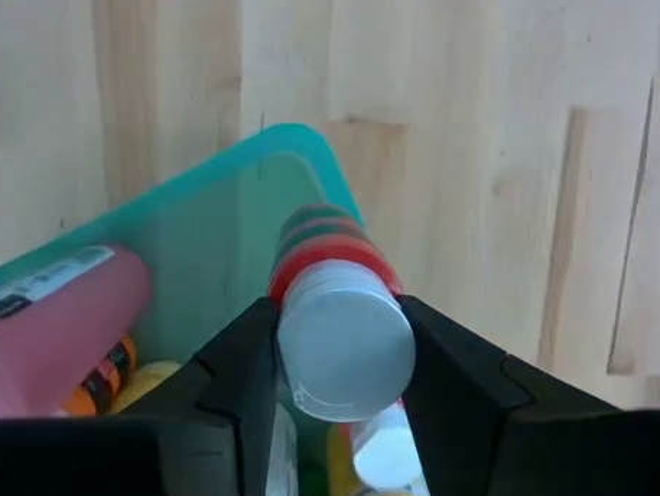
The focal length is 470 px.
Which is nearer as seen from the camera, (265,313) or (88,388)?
(265,313)

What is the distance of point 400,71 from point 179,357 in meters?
0.202

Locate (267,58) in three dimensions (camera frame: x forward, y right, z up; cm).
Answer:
(24.3, -3.3, 9.9)

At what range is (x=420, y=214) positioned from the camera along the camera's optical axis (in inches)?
10.45

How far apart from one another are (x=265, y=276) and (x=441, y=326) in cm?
18.5

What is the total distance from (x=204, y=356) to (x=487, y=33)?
24.1 cm

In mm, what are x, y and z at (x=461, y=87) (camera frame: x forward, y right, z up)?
(254, 70, 86)

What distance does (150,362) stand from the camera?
268mm

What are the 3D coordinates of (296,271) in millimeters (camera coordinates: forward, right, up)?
(108, -8, -5)

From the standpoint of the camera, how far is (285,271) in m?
0.108

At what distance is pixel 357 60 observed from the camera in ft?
0.810

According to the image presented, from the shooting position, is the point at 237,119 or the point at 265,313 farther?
the point at 237,119

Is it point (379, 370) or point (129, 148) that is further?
point (129, 148)

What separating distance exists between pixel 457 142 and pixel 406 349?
0.194 metres

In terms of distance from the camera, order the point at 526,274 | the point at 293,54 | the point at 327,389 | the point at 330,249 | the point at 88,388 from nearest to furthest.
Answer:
the point at 327,389 → the point at 330,249 → the point at 88,388 → the point at 293,54 → the point at 526,274

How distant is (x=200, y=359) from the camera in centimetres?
7.3

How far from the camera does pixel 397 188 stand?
261mm

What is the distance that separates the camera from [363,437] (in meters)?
0.180

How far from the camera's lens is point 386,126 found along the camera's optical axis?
0.835ft

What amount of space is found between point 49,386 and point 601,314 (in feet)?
0.936

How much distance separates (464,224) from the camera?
0.880ft

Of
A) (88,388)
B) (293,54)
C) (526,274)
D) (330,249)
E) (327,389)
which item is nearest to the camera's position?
(327,389)

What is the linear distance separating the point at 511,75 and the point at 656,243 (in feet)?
0.424
